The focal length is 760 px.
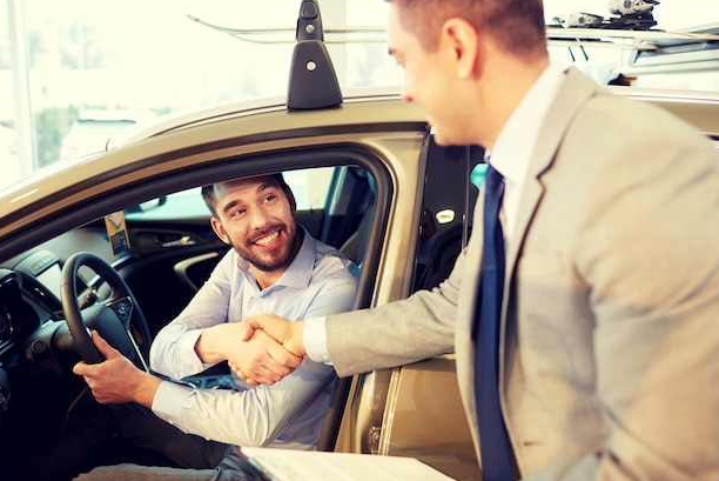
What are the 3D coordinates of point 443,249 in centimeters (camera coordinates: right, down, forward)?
(16, 2, 143)

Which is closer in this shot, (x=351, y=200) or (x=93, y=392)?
(x=93, y=392)

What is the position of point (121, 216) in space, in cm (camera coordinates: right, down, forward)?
(-80, -8, 253)

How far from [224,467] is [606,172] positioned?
44.2 inches

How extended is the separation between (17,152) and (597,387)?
21.2 feet

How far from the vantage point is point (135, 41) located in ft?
20.4

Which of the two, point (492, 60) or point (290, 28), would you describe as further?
point (290, 28)

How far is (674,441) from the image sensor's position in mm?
798

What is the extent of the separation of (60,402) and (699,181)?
5.58 ft

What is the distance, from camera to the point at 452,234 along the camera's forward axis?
1.43 m

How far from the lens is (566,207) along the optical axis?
88 cm

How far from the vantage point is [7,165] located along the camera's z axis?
6466mm

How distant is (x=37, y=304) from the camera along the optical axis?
6.83 feet

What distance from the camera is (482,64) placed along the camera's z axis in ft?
3.21

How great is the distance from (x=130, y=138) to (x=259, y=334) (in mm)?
511

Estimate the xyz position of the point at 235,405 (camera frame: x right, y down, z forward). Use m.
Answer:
(-0.27, 0.35, 1.63)

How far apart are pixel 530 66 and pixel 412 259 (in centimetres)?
53

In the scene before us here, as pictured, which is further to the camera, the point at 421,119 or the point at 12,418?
the point at 12,418

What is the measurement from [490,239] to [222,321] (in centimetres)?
111

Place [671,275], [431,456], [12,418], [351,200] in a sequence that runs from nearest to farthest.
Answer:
[671,275] < [431,456] < [12,418] < [351,200]

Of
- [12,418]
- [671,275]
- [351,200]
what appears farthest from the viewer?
[351,200]

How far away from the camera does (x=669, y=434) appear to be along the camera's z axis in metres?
0.80

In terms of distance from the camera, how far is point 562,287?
0.90 meters
